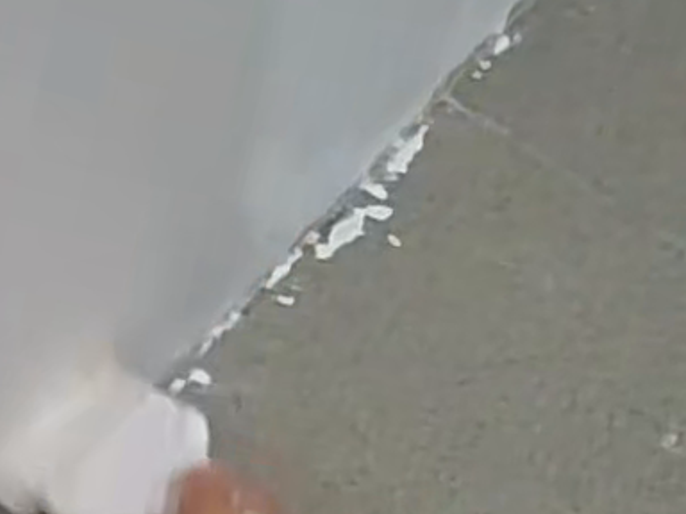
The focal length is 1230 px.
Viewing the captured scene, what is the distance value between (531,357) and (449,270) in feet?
0.22

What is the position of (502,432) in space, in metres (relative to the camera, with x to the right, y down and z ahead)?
(0.084, 0.093, 0.649)

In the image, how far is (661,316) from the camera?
2.279ft

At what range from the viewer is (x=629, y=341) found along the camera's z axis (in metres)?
0.68

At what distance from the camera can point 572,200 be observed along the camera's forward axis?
72.8 centimetres

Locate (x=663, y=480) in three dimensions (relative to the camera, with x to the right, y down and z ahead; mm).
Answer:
(166, 117, 642)

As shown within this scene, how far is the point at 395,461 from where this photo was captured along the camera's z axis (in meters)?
0.64

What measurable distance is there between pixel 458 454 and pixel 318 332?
0.10 m

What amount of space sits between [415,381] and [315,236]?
10.3 centimetres

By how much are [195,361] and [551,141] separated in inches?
10.00

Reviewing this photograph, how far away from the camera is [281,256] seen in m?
0.69

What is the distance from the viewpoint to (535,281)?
0.70 m

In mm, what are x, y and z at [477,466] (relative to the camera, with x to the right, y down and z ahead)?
(70, 109, 637)

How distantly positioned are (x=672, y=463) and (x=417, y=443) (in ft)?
0.44

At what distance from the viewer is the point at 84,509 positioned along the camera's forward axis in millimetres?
518

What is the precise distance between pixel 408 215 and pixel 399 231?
0.041 feet

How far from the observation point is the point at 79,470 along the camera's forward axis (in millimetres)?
527

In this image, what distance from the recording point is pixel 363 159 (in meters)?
0.72
